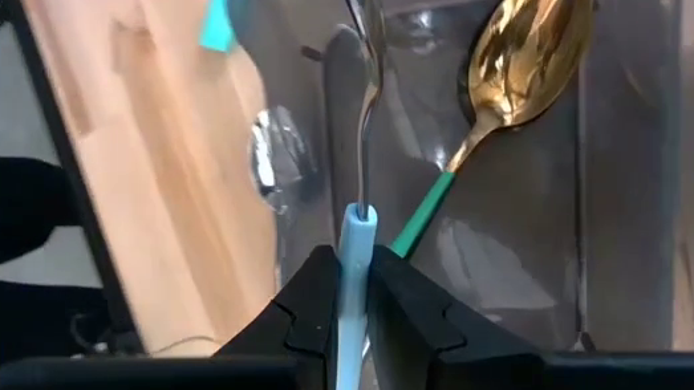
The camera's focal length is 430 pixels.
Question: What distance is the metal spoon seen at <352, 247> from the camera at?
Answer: 9.4 cm from the camera.

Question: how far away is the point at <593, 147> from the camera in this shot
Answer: Close to 19.6 cm.

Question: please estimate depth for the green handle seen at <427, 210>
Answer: I'd say 21.8 cm.

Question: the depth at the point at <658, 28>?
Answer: 18.5 cm.

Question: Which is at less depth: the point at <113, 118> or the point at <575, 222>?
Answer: the point at <575, 222>

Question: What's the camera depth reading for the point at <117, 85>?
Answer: I'd say 27.9 cm.

